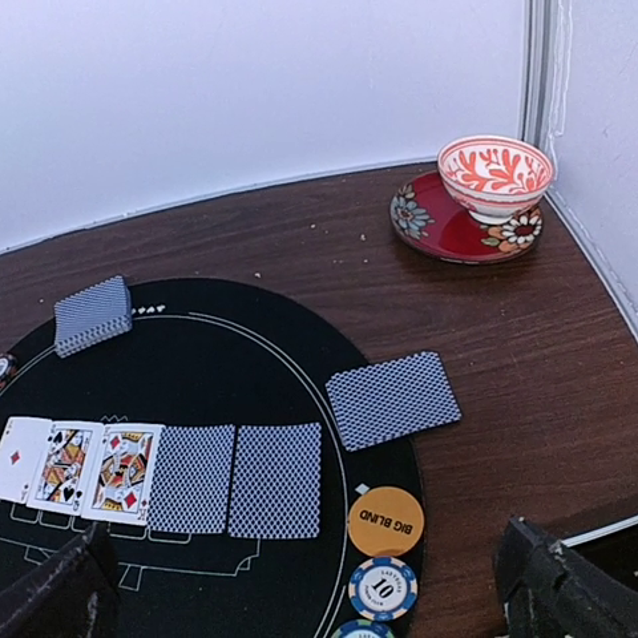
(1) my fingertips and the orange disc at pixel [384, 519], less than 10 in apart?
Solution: Yes
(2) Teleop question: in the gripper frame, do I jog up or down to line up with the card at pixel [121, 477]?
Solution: Down
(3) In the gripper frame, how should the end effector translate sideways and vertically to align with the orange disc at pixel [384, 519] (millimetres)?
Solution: Right by 49 mm / down by 137 mm
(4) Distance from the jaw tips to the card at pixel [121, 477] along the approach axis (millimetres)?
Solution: Approximately 175 mm
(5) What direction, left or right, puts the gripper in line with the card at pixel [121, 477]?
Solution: Left
